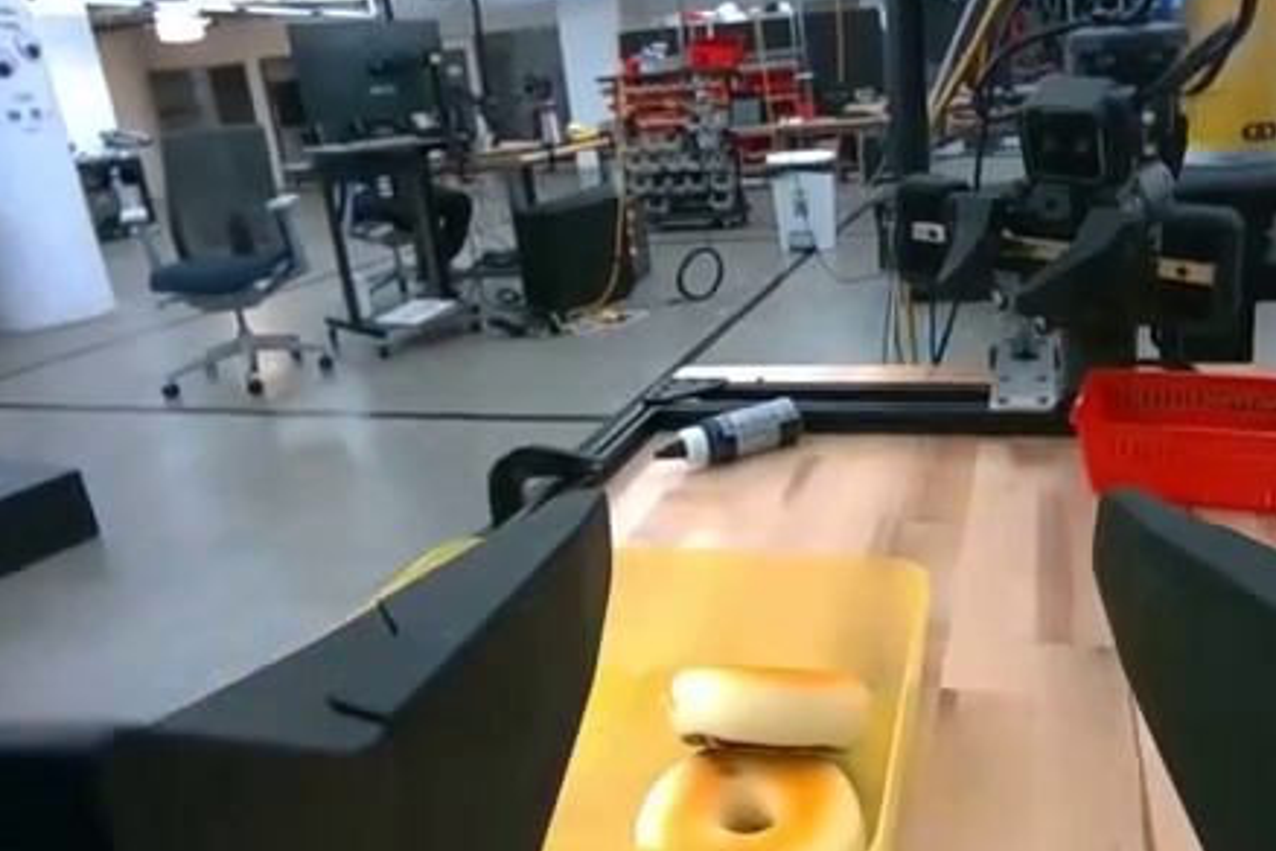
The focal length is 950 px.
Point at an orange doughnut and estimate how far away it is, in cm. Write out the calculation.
Location: (738, 703)
Opposite edges: (671, 708), (869, 708)
Size in the image = 869 - 671 = 198 px
Real size ≈ 7.7 cm
Distance = focal length * real size / size in the image = 950 * 7.7 / 198 = 36.9 cm
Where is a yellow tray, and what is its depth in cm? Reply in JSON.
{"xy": [712, 607], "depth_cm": 47.1}
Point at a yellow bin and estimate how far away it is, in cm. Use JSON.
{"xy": [1236, 112], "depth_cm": 102.5}
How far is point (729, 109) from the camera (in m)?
5.41
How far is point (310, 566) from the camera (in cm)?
248.5
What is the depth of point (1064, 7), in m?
0.73
